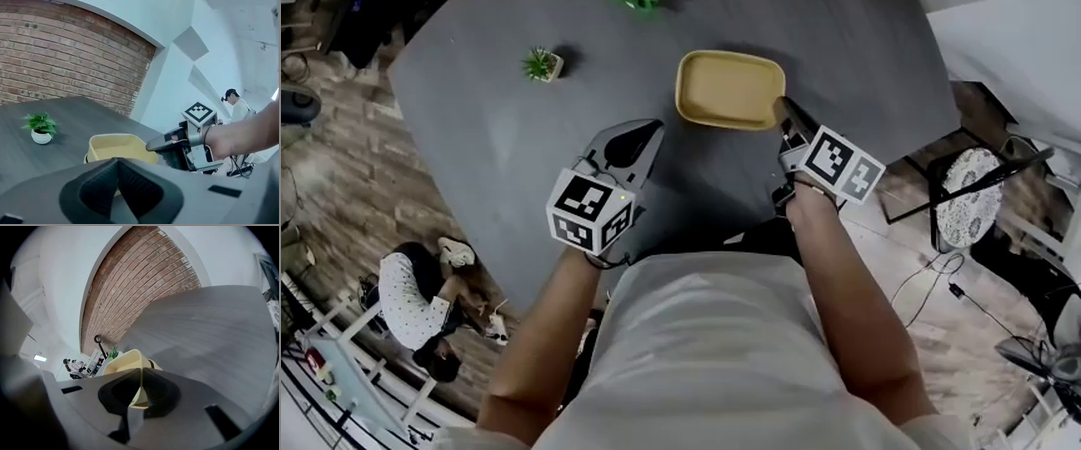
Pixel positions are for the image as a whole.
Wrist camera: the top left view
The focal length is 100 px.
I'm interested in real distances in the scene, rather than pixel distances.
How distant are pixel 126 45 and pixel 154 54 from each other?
32.5cm

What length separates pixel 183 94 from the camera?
117.4cm

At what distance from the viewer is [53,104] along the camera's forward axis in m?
0.43

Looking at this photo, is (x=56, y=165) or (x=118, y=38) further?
(x=118, y=38)

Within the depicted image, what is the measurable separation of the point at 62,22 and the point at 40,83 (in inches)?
20.27

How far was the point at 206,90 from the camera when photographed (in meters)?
1.72

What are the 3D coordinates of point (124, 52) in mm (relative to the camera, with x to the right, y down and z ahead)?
(-112, -533, 829)

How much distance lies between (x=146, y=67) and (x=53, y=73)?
0.87 metres

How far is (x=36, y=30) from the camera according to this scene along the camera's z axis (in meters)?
0.37

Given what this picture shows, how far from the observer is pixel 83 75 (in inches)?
28.45

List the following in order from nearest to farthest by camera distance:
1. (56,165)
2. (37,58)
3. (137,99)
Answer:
1. (56,165)
2. (37,58)
3. (137,99)

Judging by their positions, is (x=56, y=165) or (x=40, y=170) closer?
(x=40, y=170)

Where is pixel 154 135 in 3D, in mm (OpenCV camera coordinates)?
(97, 149, 641)

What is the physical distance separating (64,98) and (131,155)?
1.970 feet

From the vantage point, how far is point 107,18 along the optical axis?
62.2cm

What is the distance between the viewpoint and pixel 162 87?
958mm

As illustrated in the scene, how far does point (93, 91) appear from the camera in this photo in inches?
32.39

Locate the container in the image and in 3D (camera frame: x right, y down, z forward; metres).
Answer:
[111, 146], at (-0.072, 0.096, 0.264)
